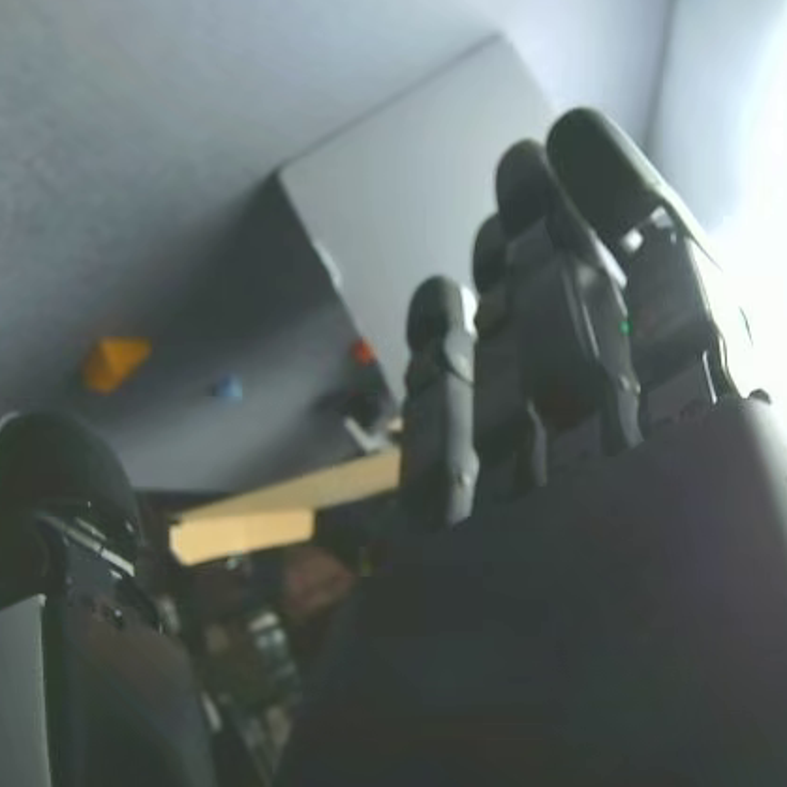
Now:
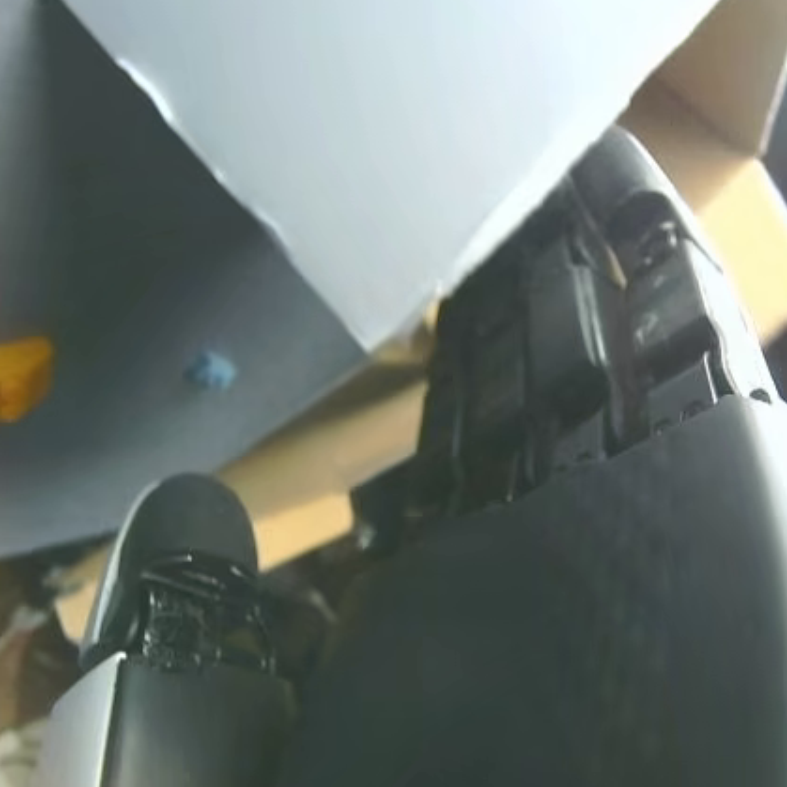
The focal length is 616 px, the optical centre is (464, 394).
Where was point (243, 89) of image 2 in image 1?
[383, 288]
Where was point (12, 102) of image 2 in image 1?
[221, 218]
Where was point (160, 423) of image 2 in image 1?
[171, 416]
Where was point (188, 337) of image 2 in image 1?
[227, 363]
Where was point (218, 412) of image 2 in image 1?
[212, 419]
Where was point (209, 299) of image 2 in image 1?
[255, 343]
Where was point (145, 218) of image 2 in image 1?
[249, 289]
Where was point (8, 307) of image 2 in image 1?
[141, 319]
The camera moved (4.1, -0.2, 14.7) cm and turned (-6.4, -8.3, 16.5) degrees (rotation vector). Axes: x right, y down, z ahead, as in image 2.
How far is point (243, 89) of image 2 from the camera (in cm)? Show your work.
Match in image 1: (383, 288)
Lens distortion: small
With the camera's turn undone = (383, 288) rotated by (6.4, 8.3, -16.5) degrees = (434, 233)
Parallax in x = 434 - 243 = 191 px
Pixels from centre = 434 - 464 = -30 px
Depth = (focal length · move right - pixels from centre · move ahead) / parallax = (616 · 4.1 - (-30) · 14.7) / 191 = (2525.6 - (-441)) / 191 = 2966.6 / 191 = 15.5 cm
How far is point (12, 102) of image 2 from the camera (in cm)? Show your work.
Match in image 1: (221, 218)
Lens distortion: small
With the camera's turn undone = (221, 218) rotated by (6.4, 8.3, -16.5) degrees = (264, 216)
Parallax in x = 264 - 12 = 252 px
Pixels from centre = 264 - 464 = -200 px
Depth = (focal length · move right - pixels from centre · move ahead) / parallax = (616 · 4.1 - (-200) · 14.7) / 252 = (2525.6 - (-2940)) / 252 = 5465.6 / 252 = 21.7 cm
